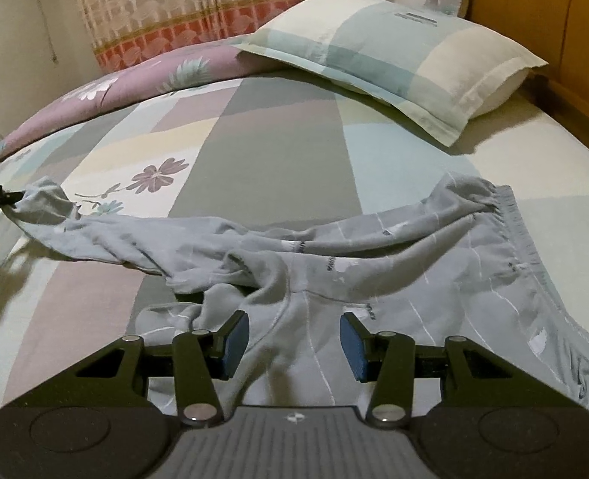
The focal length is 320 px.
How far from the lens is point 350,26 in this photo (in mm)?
539

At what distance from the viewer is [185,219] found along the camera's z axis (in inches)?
14.51

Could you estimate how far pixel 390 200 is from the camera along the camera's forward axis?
34.9cm

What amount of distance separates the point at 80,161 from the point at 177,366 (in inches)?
29.77

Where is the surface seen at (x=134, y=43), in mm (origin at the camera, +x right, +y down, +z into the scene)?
(-1281, -1577, 1984)

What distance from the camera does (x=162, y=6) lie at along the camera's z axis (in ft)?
5.912

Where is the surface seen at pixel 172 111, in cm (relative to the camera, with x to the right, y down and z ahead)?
(-30.7, -32.4, 72.2)

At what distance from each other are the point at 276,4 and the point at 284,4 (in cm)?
5.7

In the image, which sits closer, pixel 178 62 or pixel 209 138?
pixel 209 138

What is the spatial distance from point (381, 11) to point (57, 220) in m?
0.703

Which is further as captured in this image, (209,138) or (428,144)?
(209,138)

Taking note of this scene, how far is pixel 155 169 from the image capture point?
503mm

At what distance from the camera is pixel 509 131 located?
1.437ft

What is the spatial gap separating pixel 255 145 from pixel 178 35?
2237 mm

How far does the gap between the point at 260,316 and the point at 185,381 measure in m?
0.132

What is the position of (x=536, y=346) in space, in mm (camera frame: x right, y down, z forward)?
(191, 83, 188)

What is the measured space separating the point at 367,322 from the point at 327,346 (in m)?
0.041

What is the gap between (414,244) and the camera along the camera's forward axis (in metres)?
0.284

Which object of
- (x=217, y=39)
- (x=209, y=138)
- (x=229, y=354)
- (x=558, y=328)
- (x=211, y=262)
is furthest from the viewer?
(x=217, y=39)

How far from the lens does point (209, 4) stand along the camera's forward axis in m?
1.836

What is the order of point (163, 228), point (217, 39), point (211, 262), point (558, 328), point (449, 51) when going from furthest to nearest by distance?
1. point (217, 39)
2. point (449, 51)
3. point (163, 228)
4. point (211, 262)
5. point (558, 328)

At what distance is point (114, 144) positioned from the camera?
25.25 inches
